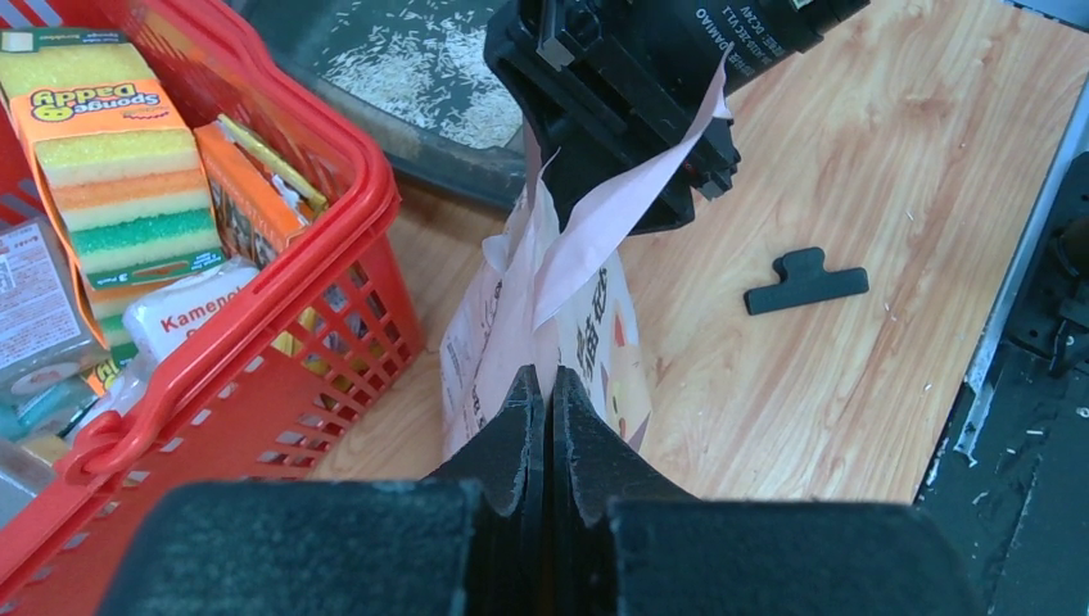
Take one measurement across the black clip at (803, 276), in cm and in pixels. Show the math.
Actual span ≈ 4.3 cm
Opposite edges: (798, 250), (809, 303)
Apparent span = √((809 − 798)² + (303 − 250)²) = 54 px
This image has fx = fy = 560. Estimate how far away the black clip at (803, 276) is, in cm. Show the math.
Depth = focal length × actual span / apparent span = 560 × 4.3 / 54 = 44.6 cm
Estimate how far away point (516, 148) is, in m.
0.425
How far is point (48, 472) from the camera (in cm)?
30.2
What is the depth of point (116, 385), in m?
0.326
